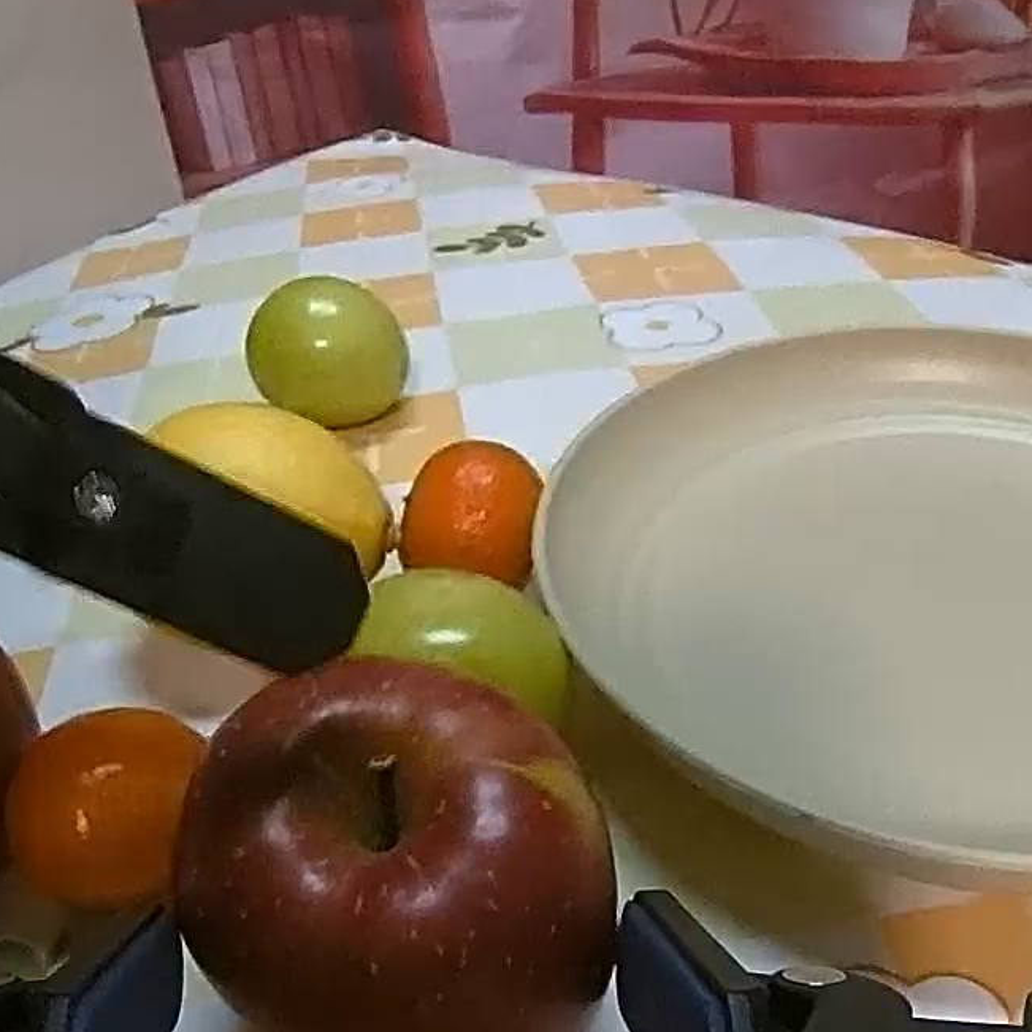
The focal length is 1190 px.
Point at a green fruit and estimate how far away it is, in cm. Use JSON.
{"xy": [322, 341], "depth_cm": 33.5}
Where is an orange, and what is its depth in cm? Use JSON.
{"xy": [102, 785], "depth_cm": 20.6}
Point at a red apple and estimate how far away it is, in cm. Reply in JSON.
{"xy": [392, 842], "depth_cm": 13.7}
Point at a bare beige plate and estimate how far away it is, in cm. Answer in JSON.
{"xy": [974, 606], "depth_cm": 24.0}
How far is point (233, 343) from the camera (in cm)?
42.9
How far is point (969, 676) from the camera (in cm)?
22.5
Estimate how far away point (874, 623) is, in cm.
24.2
